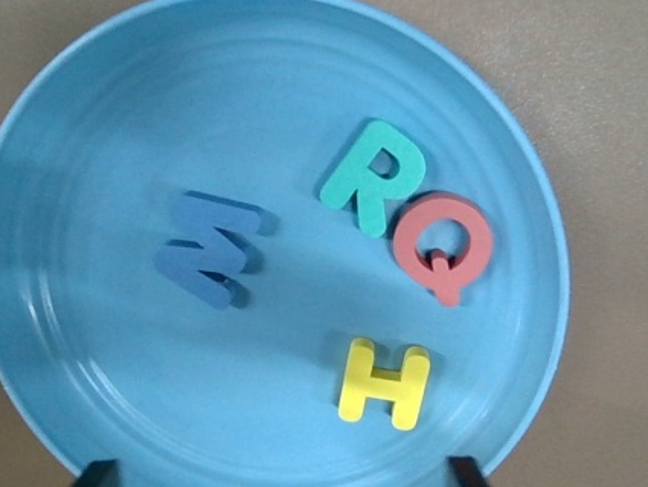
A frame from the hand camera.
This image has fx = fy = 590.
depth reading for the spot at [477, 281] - 8.0 in
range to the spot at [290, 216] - 8.1 in
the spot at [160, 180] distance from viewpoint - 8.1 in
